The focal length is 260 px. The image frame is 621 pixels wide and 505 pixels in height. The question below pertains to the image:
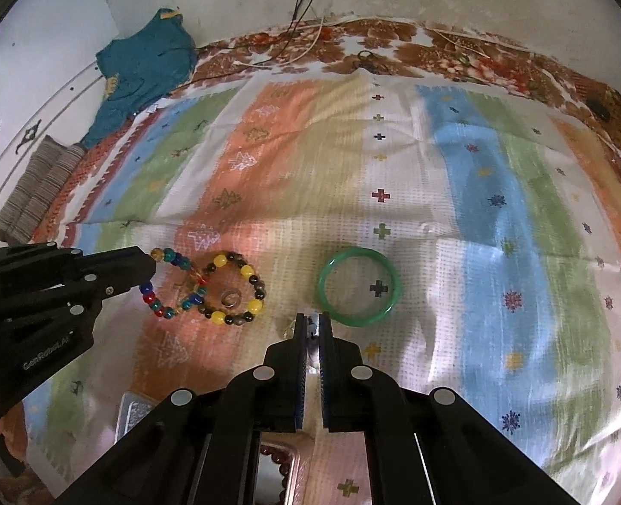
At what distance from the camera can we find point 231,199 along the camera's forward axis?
319 millimetres

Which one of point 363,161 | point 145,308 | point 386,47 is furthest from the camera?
point 386,47

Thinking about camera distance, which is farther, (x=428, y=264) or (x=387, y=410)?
(x=428, y=264)

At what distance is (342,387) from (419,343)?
0.147m

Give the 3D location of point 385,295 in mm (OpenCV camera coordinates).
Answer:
(66, 38, 225)

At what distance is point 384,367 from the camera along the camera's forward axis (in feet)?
0.620

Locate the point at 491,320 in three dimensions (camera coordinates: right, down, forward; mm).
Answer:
(164, 61, 192)

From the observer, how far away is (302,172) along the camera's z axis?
12.52 inches

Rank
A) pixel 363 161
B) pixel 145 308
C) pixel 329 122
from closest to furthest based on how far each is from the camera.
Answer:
1. pixel 145 308
2. pixel 363 161
3. pixel 329 122

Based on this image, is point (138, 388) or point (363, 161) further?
point (363, 161)

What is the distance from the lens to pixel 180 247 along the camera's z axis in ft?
0.934

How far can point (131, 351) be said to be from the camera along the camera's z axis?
0.220 meters

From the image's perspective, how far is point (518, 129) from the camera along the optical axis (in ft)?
1.072

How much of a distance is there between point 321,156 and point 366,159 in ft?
0.190

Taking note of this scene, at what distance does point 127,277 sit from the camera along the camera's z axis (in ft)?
0.394

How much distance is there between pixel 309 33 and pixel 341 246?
75.3 cm

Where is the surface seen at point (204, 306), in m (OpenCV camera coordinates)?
(-0.106, 0.053, 0.243)

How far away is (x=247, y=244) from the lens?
0.890 ft

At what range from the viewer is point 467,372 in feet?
0.577

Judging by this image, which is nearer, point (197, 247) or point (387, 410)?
point (387, 410)

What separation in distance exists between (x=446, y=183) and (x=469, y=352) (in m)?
0.192

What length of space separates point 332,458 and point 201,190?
1.128ft

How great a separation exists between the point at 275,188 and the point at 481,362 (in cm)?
28.5
